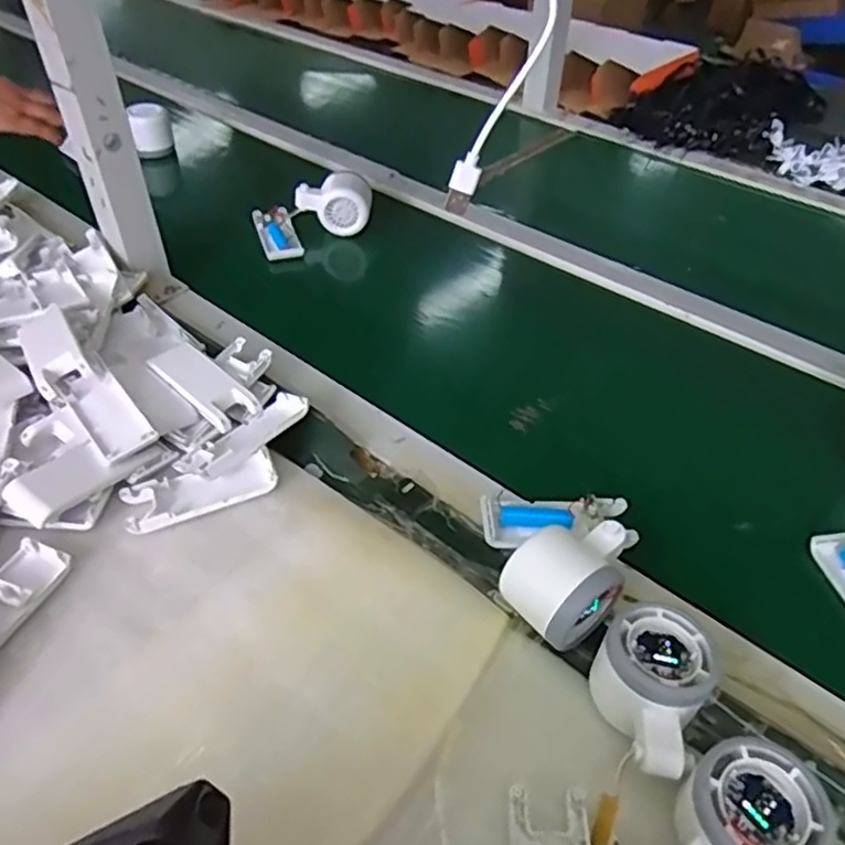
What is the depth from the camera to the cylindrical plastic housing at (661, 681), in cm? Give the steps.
Opposite edges: (695, 623), (635, 763)
Physical span parallel to the image plane ≈ 8.3 cm
Apparent span = √((695 - 635)² + (763 - 623)²) = 152 px
Focal length ≈ 690 px
Depth = focal length · physical span / apparent span = 690 · 8.3 / 152 = 37.7 cm
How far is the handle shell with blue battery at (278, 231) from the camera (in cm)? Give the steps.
Opposite edges: (272, 207), (290, 259)
Physical span parallel to the image plane ≈ 6.2 cm
Apparent span = √((290 - 272)² + (259 - 207)²) = 55 px
Depth = focal length · physical span / apparent span = 690 · 6.2 / 55 = 77.8 cm
